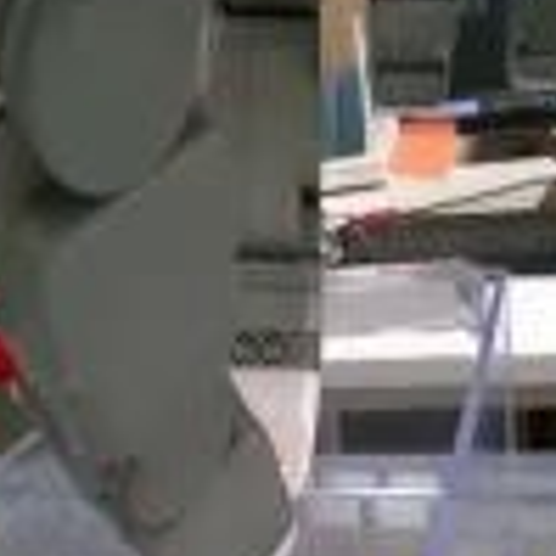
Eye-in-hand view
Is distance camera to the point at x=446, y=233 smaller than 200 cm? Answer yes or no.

yes

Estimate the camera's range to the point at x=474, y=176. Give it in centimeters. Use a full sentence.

The distance between the lens and the point at x=474, y=176 is 114.9 cm.

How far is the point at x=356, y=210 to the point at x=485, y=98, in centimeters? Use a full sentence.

The segment joining the point at x=356, y=210 and the point at x=485, y=98 has a length of 21.5 cm.

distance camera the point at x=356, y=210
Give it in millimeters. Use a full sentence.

Measured from the camera, the point at x=356, y=210 is 1039 mm away.

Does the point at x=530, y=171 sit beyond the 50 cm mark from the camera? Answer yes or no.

yes

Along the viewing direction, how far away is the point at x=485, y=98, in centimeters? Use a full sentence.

Along the camera's viewing axis, the point at x=485, y=98 is 90.6 cm out.

